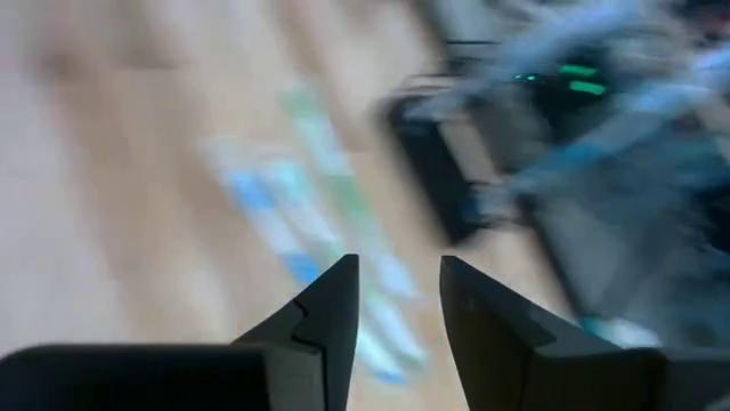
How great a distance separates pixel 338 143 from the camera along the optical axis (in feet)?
1.026

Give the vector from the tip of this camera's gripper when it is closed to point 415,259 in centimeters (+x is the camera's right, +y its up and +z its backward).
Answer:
(3.3, -2.7, -20.9)

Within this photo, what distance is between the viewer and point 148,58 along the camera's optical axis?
24.2cm

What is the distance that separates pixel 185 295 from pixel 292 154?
0.410ft

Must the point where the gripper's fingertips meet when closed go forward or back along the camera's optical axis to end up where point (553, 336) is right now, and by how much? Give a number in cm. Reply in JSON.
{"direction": "back", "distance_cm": 4.8}

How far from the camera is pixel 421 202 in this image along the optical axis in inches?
13.69

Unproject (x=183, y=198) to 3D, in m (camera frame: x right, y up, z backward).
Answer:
(-0.111, 0.005, -0.224)

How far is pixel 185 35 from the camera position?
10.37 inches

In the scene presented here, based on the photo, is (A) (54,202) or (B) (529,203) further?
(B) (529,203)

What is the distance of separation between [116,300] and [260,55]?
20.7cm

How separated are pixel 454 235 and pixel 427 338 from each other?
0.101 m

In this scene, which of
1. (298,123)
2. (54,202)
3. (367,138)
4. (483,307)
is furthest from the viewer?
(367,138)

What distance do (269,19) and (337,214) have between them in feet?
0.589

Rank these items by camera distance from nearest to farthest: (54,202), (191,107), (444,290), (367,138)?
(444,290)
(54,202)
(191,107)
(367,138)

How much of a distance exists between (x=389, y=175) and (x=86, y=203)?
223 mm

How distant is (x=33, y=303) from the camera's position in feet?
0.554

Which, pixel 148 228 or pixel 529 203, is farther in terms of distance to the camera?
pixel 529 203

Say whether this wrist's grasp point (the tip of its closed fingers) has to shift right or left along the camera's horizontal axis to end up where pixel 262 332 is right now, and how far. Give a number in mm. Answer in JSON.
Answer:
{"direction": "left", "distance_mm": 28}

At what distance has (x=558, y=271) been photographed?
0.444 metres

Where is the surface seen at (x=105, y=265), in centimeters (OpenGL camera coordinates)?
(-13.4, -3.0, -18.9)

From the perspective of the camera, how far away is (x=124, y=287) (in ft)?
0.627

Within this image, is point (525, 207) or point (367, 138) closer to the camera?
point (367, 138)

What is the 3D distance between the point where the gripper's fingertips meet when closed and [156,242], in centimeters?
16.1

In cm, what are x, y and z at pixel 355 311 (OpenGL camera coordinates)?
(-0.2, -2.5, -8.7)

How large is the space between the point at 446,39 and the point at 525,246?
11.03 inches

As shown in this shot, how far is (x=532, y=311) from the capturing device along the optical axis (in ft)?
0.232

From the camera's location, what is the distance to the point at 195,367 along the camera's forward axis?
0.114 ft
